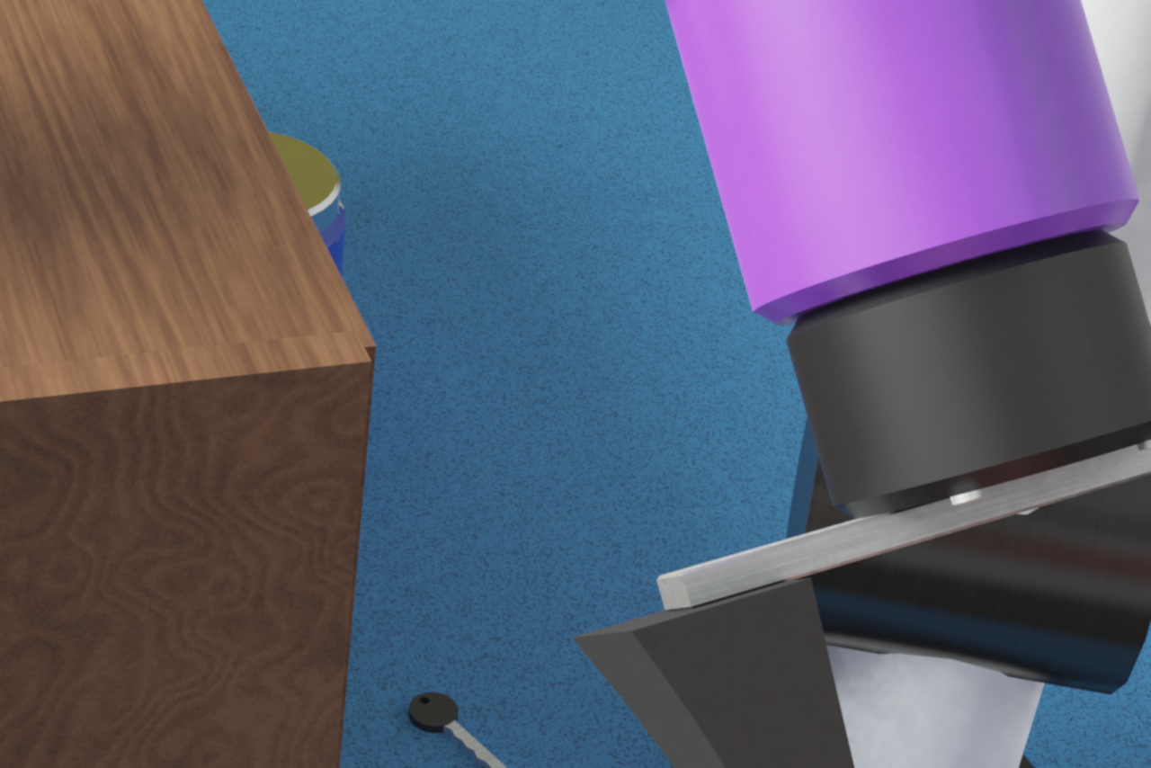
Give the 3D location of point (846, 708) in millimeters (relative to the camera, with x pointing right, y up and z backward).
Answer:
(93, -111, -829)

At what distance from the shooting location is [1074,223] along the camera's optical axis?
0.378 m

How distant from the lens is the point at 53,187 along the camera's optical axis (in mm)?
675

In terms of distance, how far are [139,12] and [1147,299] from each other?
325 mm

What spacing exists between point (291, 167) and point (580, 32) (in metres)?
0.431

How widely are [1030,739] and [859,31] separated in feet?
2.143

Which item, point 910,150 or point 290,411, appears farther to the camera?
point 290,411

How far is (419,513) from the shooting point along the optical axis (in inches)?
41.46

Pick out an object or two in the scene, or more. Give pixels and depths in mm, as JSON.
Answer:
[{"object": "key", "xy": [445, 719], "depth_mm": 943}]

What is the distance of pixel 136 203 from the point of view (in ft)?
2.210

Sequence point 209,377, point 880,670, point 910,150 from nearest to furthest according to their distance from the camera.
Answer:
point 910,150
point 209,377
point 880,670

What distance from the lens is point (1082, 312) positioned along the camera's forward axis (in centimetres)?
37.8

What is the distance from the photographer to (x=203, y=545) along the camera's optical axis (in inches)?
25.20

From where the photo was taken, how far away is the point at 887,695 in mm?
813

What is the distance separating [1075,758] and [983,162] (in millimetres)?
645

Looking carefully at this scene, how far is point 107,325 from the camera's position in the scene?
624mm

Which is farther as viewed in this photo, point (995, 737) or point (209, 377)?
point (995, 737)

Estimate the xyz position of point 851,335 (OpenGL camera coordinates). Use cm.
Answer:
(4.4, 0.8, -38.3)
